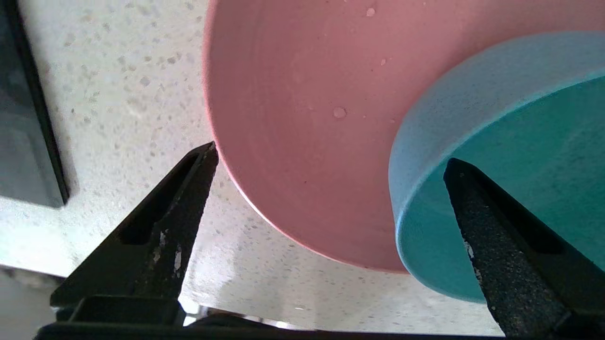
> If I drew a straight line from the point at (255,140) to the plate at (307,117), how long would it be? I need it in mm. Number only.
27
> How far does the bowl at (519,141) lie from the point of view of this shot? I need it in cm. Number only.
14.7
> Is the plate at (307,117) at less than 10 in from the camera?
Yes.
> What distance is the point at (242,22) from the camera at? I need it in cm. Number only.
11.6
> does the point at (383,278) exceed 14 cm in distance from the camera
Yes.
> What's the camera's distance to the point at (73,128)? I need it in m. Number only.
0.165
